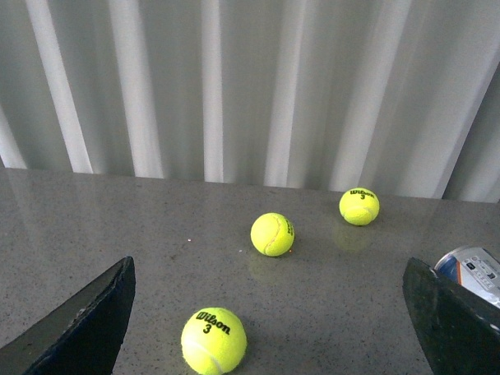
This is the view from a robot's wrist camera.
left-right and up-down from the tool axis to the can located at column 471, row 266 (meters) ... 0.24 to the right, 0.16 down
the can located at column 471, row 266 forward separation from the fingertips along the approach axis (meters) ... 0.19
